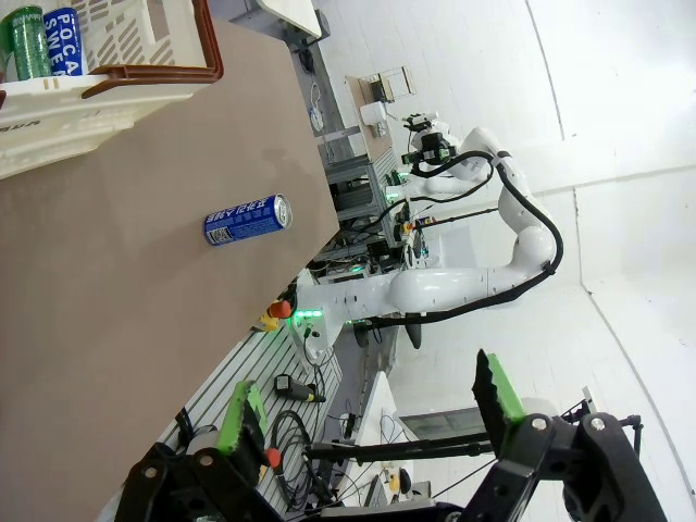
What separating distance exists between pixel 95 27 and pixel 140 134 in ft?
0.57

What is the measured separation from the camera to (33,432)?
257 millimetres

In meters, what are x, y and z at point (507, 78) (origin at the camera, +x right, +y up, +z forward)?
(1.533, 1.845, 3.351)

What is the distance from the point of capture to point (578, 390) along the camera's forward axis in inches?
111.69

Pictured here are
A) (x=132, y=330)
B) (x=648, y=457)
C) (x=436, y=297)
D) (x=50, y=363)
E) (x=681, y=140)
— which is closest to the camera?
(x=50, y=363)

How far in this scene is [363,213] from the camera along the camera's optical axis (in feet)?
8.75

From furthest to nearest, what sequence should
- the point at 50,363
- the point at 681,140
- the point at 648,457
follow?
1. the point at 681,140
2. the point at 648,457
3. the point at 50,363

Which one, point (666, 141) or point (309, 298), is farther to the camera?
point (666, 141)

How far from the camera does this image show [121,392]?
1.241 ft

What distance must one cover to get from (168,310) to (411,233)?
260.6cm

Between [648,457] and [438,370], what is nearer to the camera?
[648,457]

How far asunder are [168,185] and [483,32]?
12.381 ft

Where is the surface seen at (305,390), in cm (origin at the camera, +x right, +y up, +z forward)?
(-12.1, -32.8, 100.5)

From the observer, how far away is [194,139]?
585 millimetres

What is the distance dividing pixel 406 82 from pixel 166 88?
2.68m

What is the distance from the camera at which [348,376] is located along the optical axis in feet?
11.15

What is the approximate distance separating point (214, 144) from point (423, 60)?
357.9cm

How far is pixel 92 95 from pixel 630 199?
4543 millimetres

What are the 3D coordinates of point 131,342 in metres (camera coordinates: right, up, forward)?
(-0.259, -0.088, 0.410)

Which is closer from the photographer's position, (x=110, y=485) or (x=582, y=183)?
(x=110, y=485)

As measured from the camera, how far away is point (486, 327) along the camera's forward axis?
4.20 m

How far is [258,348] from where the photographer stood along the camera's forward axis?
2.986 ft

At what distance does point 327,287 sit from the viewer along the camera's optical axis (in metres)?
1.08
